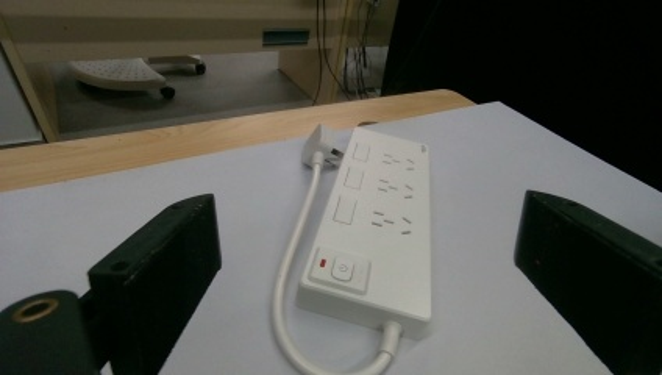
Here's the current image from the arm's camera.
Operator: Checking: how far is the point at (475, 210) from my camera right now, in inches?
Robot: 13.2 inches.
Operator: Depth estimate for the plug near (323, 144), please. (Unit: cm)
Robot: 32.7 centimeters.
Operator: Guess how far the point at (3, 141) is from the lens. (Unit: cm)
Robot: 112.5 centimeters.
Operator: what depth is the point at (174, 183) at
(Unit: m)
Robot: 0.298 meters.
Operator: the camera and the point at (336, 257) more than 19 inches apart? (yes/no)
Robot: No.
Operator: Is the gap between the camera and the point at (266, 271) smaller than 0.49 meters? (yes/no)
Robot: Yes.
